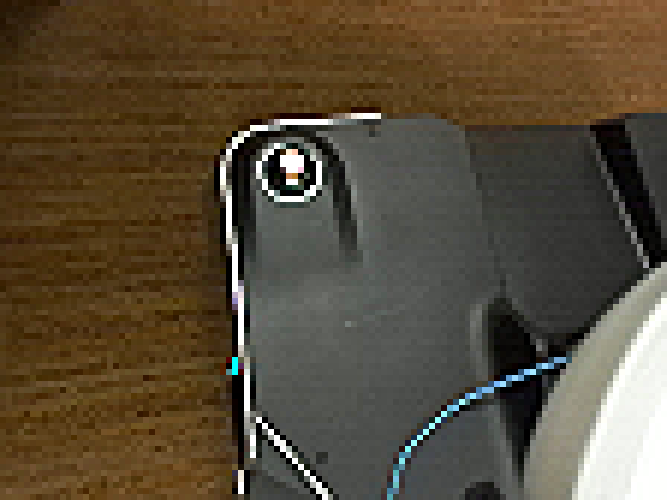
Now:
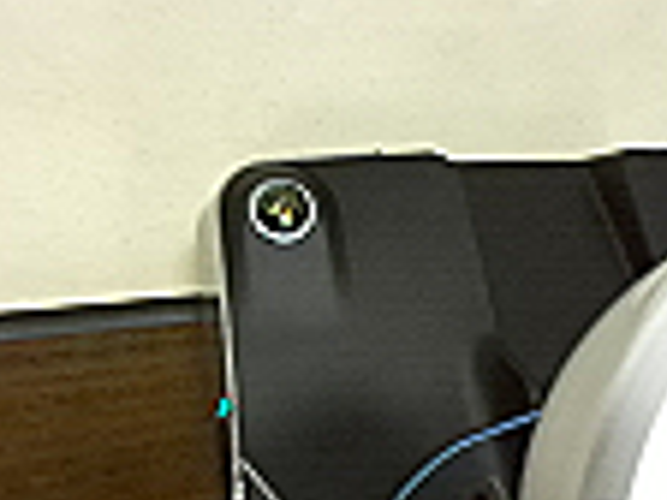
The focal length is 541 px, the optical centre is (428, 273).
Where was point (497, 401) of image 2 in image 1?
[503, 355]
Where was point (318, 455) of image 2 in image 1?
[329, 408]
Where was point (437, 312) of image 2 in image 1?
[444, 272]
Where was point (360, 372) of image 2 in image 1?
[369, 329]
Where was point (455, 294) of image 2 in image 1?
[461, 255]
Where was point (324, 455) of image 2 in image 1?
[335, 408]
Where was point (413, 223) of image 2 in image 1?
[420, 185]
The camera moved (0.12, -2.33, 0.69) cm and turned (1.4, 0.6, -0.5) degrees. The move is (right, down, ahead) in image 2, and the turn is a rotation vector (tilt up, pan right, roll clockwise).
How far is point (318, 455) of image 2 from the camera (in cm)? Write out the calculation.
Match in image 1: (329, 408)
Lens distortion: small
With the camera's turn undone = (329, 408) rotated by (-1.4, -0.6, 0.5) degrees = (321, 422)
Disparity in y = 422 − 455 = -33 px
Pixels from centre = 422 − 273 = 149 px
Depth = (focal length × move down − pixels from centre × move ahead) / disparity = (541 × (-2.33) − 149 × 0.69) / (-33) = (-1260.53 − 102.81) / (-33) = -1363.34 / (-33) = 41.3 cm
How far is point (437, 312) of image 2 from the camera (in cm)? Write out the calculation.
Match in image 1: (444, 272)
Lens distortion: small
With the camera's turn undone = (444, 272) rotated by (-1.4, -0.6, 0.5) degrees = (438, 285)
Disparity in y = 285 − 312 = -27 px
Pixels from centre = 285 − 273 = 12 px
Depth = (focal length × move down − pixels from centre × move ahead) / disparity = (541 × (-2.33) − 12 × 0.69) / (-27) = (-1260.53 − 8.28) / (-27) = -1268.81 / (-27) = 47.0 cm
